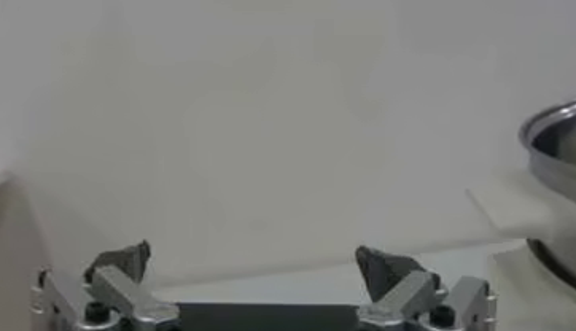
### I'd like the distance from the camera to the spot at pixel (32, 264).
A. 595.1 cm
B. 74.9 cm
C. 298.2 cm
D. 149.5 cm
B

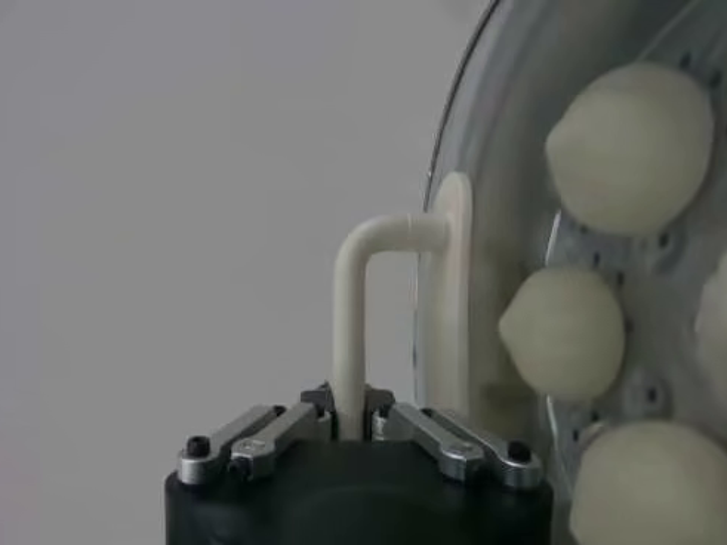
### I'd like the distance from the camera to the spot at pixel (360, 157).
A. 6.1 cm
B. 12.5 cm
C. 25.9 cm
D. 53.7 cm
D

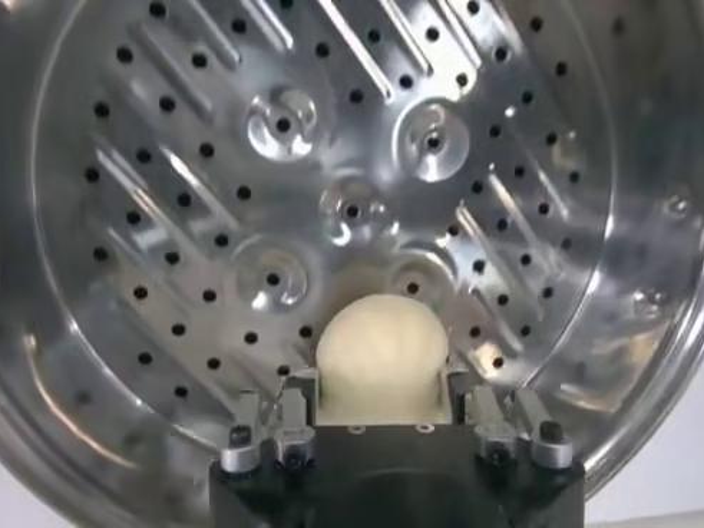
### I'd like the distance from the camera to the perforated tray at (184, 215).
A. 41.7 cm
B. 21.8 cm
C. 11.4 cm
B

